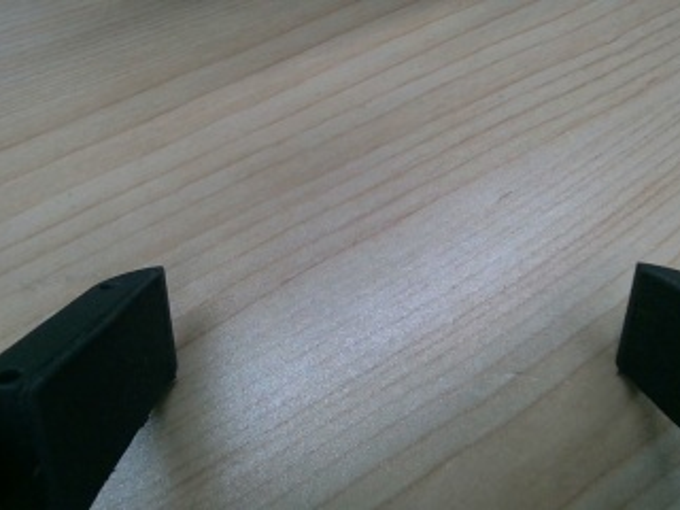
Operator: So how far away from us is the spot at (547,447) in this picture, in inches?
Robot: Approximately 4.5 in.
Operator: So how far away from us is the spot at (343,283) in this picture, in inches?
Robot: Approximately 5.3 in.
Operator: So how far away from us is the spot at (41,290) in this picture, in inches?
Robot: Approximately 5.3 in.
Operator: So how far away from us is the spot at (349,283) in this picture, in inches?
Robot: Approximately 5.3 in.
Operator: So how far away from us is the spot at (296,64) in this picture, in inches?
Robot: Approximately 6.9 in.
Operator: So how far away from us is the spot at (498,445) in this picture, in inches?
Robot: Approximately 4.5 in.
